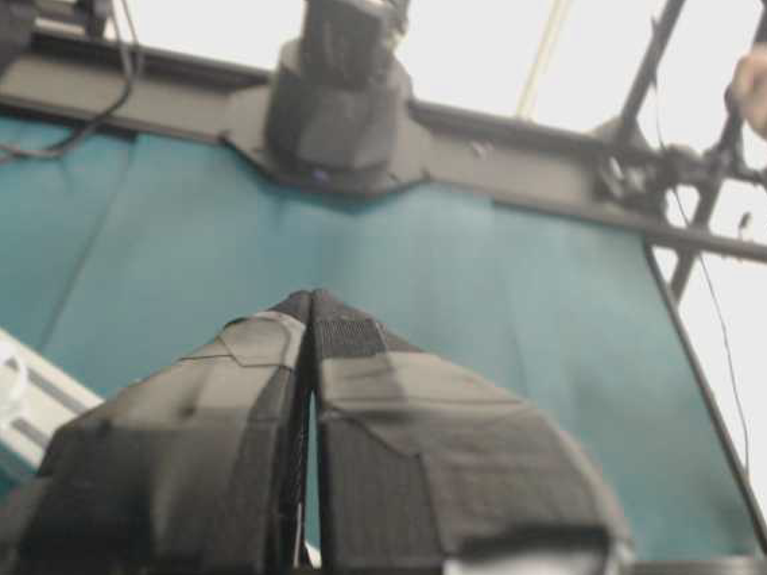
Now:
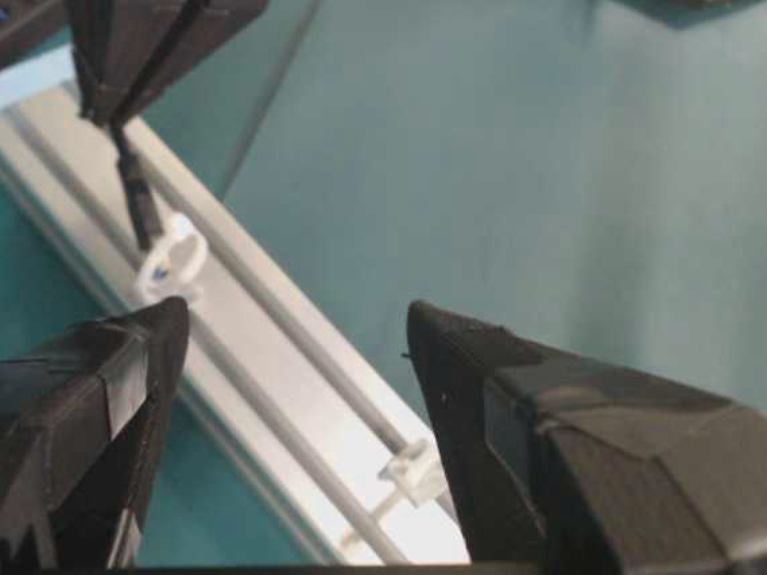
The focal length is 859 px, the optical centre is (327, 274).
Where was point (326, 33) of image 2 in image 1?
[103, 247]
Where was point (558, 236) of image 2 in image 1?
hidden
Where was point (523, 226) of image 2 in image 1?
hidden
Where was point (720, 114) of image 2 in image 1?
[386, 262]
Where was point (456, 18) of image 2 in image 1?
[196, 227]
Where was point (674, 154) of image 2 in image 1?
[356, 289]
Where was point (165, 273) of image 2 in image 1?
out of view
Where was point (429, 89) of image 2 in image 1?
[180, 272]
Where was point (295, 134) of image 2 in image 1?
[87, 311]
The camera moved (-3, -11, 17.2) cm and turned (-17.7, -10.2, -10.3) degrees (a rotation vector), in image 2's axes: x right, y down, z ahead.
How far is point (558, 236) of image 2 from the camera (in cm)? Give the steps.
In image 1: hidden, so can't triangulate
Estimated depth ~ 41.3 cm
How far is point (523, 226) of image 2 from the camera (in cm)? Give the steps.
In image 1: hidden, so can't triangulate
Estimated depth ~ 41.2 cm
